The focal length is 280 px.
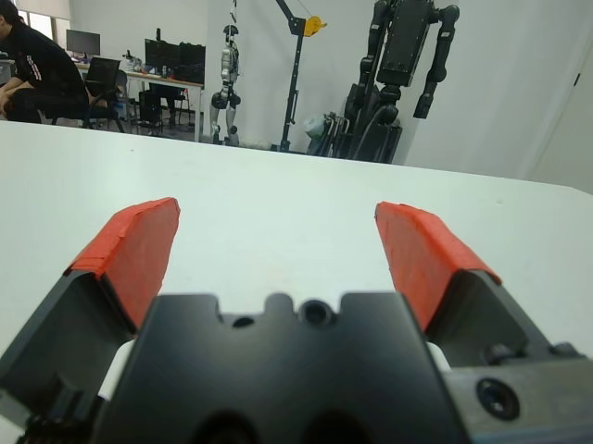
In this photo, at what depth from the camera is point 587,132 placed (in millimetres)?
2211

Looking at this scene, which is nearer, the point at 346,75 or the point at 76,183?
the point at 76,183

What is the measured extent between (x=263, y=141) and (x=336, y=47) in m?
1.216

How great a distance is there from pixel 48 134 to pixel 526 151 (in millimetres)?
3573

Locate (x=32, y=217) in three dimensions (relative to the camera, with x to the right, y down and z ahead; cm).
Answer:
(-20.5, -1.3, 23.0)

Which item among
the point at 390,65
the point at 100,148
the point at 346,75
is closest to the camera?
the point at 100,148

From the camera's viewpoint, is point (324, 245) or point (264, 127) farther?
point (264, 127)

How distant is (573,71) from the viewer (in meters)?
2.324

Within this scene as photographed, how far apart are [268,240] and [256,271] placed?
55mm

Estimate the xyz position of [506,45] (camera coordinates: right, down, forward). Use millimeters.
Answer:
(1937, -1597, 2303)

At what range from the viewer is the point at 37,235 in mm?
207

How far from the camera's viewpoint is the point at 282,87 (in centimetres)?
303.4

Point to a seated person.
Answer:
(37, 75)

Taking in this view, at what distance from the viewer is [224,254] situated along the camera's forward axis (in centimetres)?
22.5

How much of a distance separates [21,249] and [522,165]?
364.4cm

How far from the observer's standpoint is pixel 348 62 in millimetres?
2919

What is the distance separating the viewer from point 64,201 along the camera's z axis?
0.874 feet

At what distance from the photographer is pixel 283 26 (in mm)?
2795
